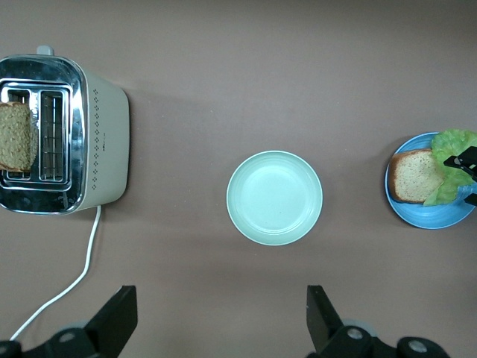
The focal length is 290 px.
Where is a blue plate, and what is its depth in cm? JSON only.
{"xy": [273, 190], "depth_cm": 61.8}
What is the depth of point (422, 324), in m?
0.631
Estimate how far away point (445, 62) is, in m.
0.595
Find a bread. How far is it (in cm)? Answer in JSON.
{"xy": [414, 175], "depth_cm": 57.8}
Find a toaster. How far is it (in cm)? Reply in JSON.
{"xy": [80, 111], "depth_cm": 44.4}
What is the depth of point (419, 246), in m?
0.621
